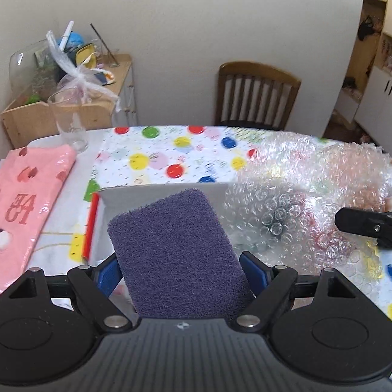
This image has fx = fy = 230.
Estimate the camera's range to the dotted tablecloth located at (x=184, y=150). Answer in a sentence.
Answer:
The dotted tablecloth located at (x=184, y=150) has a depth from the camera of 0.488 metres.
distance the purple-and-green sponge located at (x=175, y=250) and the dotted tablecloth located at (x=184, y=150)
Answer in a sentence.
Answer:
Measured in 3D, the distance from the purple-and-green sponge located at (x=175, y=250) to the dotted tablecloth located at (x=184, y=150) is 0.390 metres.
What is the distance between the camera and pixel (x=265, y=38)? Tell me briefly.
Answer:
The distance from the camera to pixel (x=265, y=38) is 0.887 metres.
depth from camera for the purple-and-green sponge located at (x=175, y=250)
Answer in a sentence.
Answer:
The purple-and-green sponge located at (x=175, y=250) sits 0.120 metres from the camera.
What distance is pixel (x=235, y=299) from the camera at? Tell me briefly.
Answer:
The camera is separated from pixel (x=235, y=299) by 0.108 metres.
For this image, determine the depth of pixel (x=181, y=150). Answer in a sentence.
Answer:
The distance between the camera and pixel (x=181, y=150) comes out to 0.489 metres.
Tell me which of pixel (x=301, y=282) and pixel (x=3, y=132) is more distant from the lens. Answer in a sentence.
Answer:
Of pixel (x=301, y=282) and pixel (x=3, y=132), the more distant from the viewpoint is pixel (x=3, y=132).
